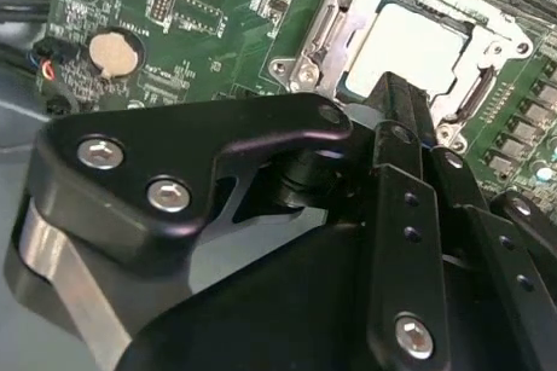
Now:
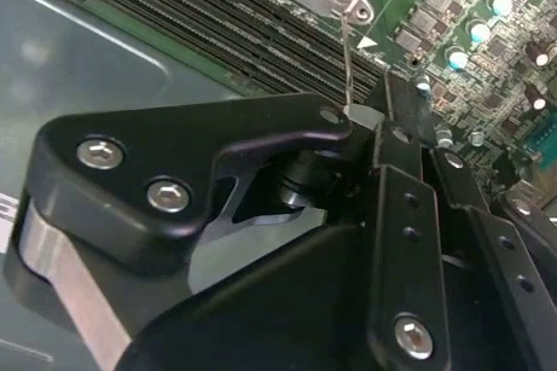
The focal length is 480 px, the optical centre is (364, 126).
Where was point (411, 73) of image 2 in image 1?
[501, 185]
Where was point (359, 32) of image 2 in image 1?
hidden
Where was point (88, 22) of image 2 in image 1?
hidden
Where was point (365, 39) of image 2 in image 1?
hidden
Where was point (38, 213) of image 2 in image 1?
on the gripper
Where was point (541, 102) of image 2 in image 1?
out of view
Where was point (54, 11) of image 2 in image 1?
hidden
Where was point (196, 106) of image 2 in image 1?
on the gripper
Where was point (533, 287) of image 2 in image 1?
on the gripper
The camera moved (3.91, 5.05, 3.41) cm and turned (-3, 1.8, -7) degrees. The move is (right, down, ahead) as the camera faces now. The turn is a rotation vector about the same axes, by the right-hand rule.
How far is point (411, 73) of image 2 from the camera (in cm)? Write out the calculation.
Same point in image 1: (501, 185)
Lens distortion: small
Without the rotation = (501, 185) rotated by (3, -1.8, 7) degrees = (478, 174)
Disparity in y = 174 - 73 = 101 px
Pixels from centre = 174 - 126 = 48 px
Depth = (focal length * move down - pixels from centre * move ahead) / disparity = (480 * 5.05 - 48 * 3.41) / 101 = (2424 - 163.68) / 101 = 2260.32 / 101 = 22.4 cm
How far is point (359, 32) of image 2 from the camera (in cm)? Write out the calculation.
Same point in image 1: hidden, so can't triangulate
Depth: about 21.0 cm
